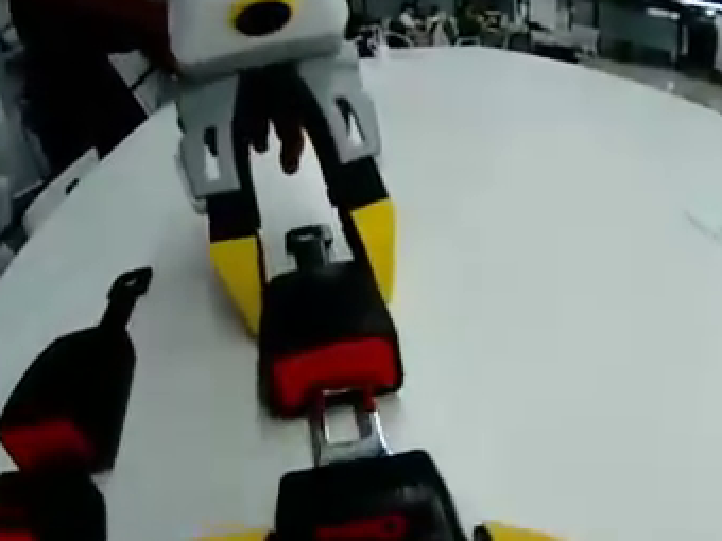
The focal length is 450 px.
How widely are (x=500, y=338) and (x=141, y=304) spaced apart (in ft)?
0.649

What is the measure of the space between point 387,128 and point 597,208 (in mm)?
278

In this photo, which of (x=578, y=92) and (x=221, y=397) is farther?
(x=578, y=92)

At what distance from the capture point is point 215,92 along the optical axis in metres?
0.193

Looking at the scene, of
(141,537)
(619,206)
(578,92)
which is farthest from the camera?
(578,92)

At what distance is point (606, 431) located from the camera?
141 mm

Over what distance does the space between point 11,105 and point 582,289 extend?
245.0 centimetres

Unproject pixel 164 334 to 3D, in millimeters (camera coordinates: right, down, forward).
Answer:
(-102, 31, 215)

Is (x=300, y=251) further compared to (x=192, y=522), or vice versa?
(x=300, y=251)

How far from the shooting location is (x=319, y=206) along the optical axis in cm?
32.6

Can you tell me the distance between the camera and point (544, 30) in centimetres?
446.7

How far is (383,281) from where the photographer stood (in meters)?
0.203

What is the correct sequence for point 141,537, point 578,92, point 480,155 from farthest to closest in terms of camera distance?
point 578,92
point 480,155
point 141,537

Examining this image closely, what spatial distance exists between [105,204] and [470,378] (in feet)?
1.353

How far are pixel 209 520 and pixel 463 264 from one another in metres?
0.181

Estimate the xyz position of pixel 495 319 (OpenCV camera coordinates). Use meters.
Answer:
(0.063, 0.022, 0.201)

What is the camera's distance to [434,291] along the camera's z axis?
0.224 meters

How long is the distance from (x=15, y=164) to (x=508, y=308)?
5.810 ft

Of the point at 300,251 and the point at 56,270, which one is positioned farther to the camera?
the point at 56,270

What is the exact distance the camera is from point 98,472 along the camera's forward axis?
0.139 meters

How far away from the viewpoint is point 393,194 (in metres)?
0.332

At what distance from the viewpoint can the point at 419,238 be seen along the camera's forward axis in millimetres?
271

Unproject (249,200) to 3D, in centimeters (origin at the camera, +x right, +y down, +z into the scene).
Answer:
(-5.0, -3.2, 19.7)
